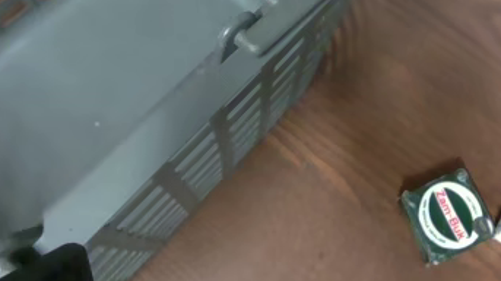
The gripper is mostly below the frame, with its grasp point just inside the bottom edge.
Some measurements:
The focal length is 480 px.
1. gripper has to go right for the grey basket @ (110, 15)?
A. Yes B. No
B
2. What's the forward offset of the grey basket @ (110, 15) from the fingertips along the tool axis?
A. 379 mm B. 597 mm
A
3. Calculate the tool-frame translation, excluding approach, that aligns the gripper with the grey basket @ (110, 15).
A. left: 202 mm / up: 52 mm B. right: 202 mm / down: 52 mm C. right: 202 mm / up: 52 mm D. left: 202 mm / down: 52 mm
D
